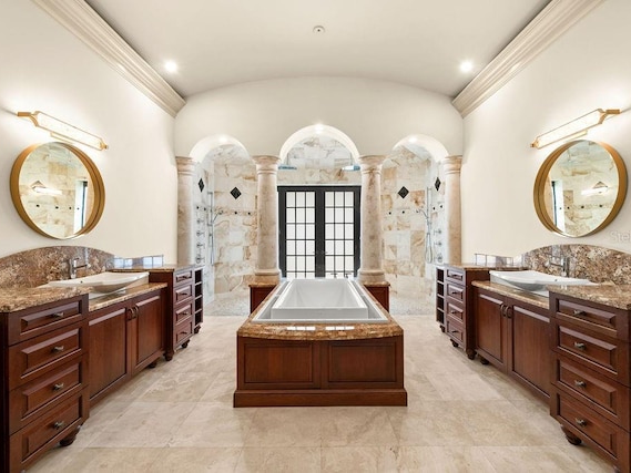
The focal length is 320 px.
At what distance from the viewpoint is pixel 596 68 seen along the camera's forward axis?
2.32 m

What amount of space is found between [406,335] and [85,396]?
3.17 meters

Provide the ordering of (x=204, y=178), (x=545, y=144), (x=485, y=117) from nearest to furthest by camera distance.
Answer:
(x=545, y=144)
(x=485, y=117)
(x=204, y=178)

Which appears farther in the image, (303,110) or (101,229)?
(303,110)

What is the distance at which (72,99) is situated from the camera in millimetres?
2695

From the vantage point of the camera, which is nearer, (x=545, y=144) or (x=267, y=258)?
(x=545, y=144)

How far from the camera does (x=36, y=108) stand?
2.36 metres

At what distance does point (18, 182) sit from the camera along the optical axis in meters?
2.17

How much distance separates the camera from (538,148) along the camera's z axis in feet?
9.59

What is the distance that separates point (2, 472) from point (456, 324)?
3466mm

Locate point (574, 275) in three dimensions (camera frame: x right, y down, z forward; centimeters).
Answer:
(204, 30, 249)

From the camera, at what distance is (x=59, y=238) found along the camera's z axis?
252 centimetres

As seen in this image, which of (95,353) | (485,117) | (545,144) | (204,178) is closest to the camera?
(95,353)

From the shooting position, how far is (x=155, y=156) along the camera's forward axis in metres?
3.94

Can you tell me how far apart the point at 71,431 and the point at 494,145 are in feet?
14.4

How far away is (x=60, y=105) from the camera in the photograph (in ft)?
8.45

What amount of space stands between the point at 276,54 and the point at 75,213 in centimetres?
265

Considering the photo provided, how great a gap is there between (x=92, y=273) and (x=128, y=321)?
68cm

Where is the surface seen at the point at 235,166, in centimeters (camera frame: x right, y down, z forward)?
(-162, -142, 653)

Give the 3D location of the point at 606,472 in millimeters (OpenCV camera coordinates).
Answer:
(1477, 1200, 1607)

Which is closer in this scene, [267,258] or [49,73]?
[49,73]

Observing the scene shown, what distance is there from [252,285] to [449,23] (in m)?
3.58

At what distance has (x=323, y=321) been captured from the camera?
7.71 feet
